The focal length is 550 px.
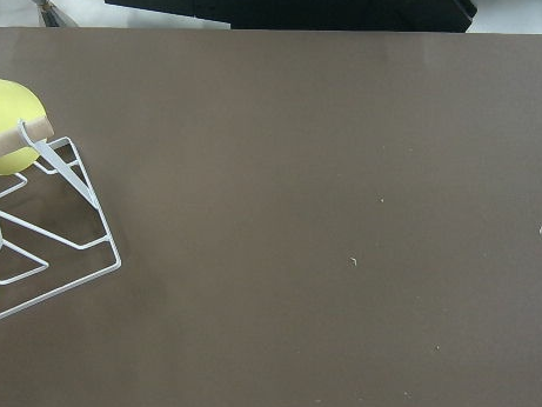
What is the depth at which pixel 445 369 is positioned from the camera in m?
0.48

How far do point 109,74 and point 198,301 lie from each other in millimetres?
238

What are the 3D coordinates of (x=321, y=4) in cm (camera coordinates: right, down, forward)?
(5.2, -20.6, 56.7)

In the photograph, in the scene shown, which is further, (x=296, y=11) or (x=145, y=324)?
(x=296, y=11)

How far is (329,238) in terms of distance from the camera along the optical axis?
1.649ft

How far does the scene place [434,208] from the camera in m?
0.52

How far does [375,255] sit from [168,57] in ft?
0.91

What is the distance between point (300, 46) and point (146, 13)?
0.730ft

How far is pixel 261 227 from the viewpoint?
19.70 inches

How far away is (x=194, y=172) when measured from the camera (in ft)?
1.67

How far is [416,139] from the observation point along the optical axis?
0.53 meters

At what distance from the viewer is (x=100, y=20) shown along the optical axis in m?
0.65

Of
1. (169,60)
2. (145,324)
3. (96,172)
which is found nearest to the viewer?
(145,324)

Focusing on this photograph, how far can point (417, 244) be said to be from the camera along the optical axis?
0.51 m

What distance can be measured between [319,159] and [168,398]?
0.25 m

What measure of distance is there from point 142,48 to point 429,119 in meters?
0.29

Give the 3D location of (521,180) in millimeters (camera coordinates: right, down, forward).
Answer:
(235, -22, 530)

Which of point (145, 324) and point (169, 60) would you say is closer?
point (145, 324)

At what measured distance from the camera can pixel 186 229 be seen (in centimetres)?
49.4

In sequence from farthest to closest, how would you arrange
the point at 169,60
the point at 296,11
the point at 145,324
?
the point at 296,11 > the point at 169,60 > the point at 145,324

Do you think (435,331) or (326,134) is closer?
(435,331)

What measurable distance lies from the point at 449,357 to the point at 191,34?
0.39 metres

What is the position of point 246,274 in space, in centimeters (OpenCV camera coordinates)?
(-2.2, 6.3, 48.9)
